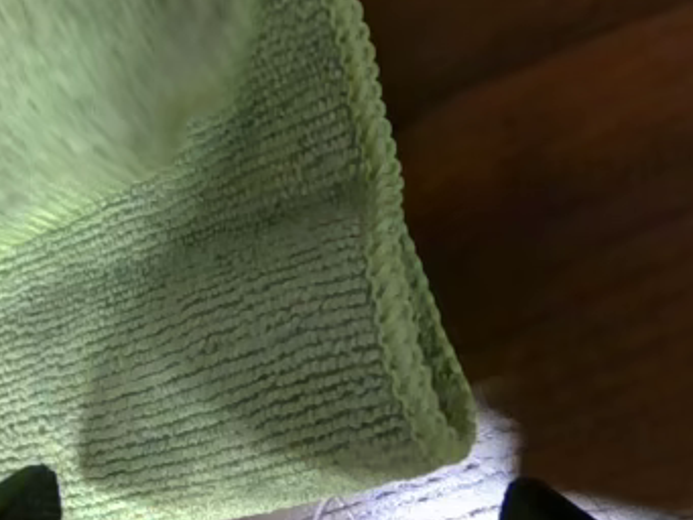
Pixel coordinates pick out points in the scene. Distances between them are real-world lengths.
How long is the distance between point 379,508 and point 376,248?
0.167 ft

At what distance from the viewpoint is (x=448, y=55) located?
9.6 cm

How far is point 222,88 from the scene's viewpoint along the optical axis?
0.320 feet

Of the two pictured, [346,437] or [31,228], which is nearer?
[346,437]

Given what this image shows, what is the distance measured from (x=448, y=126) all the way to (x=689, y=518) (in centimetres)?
6.7

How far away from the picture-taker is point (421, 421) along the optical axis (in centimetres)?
8.6

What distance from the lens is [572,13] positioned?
3.57 inches

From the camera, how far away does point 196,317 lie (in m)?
0.099

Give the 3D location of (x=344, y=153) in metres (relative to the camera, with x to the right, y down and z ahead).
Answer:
(0.000, -0.015, 0.092)

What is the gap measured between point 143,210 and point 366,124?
0.132 ft

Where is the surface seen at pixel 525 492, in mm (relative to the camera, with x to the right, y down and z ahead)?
(24, 31, 90)

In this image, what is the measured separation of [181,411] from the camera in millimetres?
99

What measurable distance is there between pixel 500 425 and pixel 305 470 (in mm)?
32

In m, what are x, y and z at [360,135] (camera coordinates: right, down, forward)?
(0.002, -0.017, 0.090)

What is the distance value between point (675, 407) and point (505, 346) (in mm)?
24

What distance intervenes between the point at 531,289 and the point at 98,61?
0.074 metres

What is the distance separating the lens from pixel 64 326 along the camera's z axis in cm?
11.1

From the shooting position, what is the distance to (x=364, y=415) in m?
0.087

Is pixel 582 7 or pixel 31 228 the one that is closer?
pixel 582 7

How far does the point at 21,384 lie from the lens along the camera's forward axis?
11.4cm
